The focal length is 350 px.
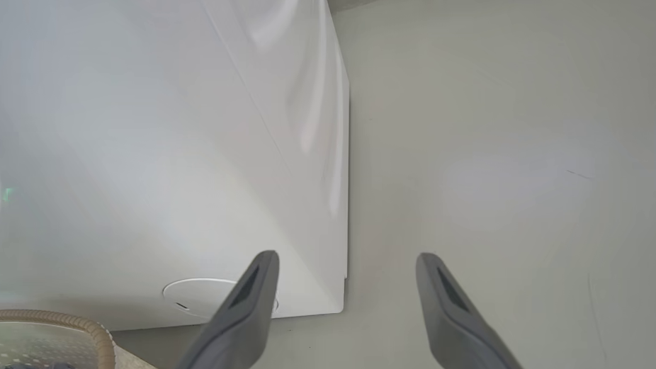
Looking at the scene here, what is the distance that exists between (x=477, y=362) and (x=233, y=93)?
0.17 m

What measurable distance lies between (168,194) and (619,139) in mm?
471

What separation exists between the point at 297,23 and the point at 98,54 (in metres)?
0.23

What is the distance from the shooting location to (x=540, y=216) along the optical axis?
364 mm

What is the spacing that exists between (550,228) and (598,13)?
1.426 ft

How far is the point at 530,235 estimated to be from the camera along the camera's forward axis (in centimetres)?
35.4

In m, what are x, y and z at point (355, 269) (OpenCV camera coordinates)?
(0.031, 0.096, 0.390)

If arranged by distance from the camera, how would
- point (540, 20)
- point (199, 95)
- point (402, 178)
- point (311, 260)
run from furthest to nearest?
1. point (540, 20)
2. point (402, 178)
3. point (311, 260)
4. point (199, 95)

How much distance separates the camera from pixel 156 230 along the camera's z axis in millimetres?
227

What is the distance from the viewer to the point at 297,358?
1.133 ft

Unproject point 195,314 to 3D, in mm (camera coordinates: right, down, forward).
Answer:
(-130, 128, 341)

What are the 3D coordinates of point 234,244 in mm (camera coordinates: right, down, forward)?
(-63, 41, 237)

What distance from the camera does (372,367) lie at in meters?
0.32

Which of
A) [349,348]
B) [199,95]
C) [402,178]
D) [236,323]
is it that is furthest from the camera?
[402,178]

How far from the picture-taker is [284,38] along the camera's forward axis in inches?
11.44

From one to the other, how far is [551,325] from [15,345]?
540 millimetres

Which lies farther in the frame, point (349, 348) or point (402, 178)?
point (402, 178)

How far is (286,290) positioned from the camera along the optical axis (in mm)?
289

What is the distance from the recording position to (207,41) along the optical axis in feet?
0.56

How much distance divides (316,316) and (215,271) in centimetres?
14.4

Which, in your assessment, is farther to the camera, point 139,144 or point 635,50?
point 635,50

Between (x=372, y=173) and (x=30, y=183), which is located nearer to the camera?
(x=30, y=183)

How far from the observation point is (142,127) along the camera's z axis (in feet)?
0.54
